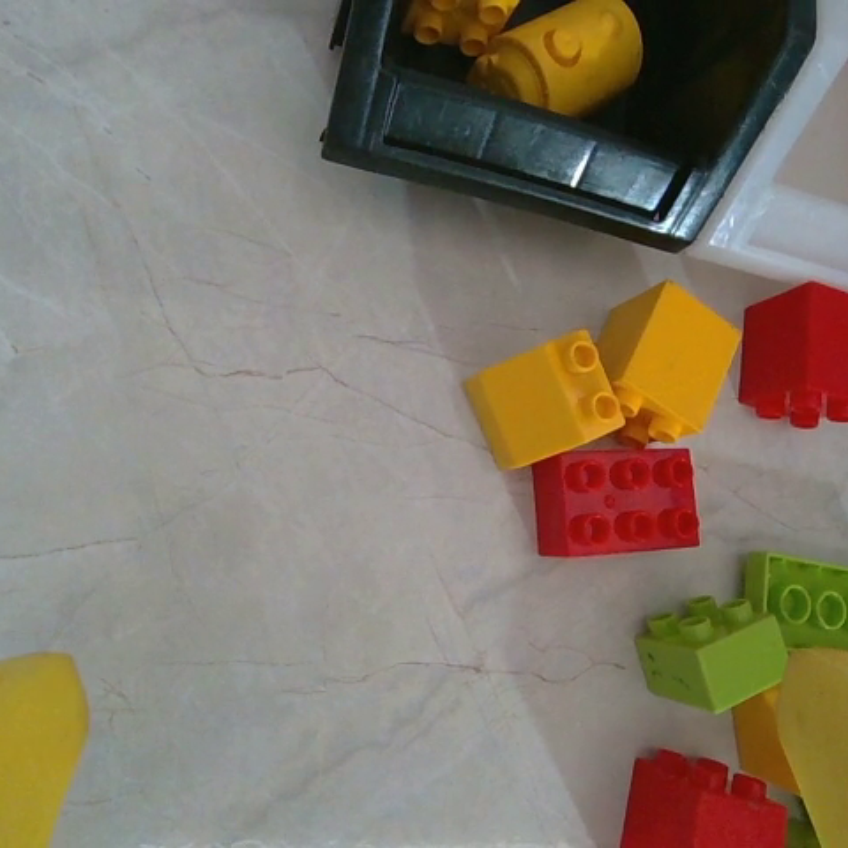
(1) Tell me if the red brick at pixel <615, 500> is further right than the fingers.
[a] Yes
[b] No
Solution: [a] Yes
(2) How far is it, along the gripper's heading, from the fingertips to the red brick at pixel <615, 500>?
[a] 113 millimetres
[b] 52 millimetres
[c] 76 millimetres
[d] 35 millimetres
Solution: [a] 113 millimetres
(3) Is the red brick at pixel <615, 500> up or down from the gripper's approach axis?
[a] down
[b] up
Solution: [a] down
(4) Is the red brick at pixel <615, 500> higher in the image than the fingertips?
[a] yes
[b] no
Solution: [a] yes
